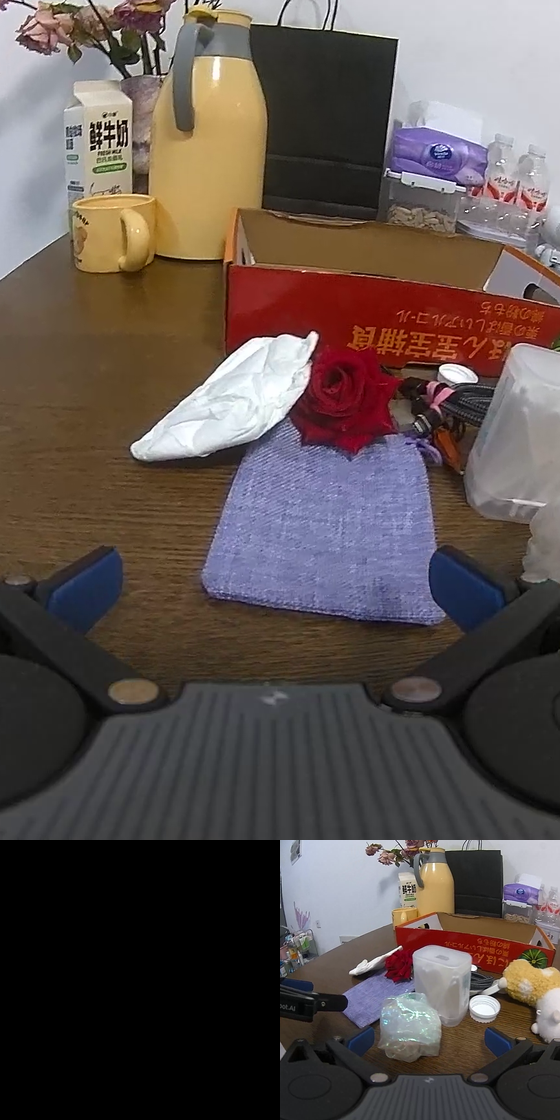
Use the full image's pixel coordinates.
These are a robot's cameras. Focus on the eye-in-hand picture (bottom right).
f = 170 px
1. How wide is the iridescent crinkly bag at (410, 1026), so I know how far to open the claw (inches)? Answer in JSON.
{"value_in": 2.2}
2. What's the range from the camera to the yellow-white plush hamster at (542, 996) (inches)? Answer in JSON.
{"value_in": 7.3}
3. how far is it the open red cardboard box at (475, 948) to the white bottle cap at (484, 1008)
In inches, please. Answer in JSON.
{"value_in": 5.3}
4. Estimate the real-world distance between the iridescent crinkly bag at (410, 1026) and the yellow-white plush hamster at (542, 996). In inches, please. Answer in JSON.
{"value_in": 6.7}
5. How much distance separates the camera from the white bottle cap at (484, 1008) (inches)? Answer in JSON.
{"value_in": 8.1}
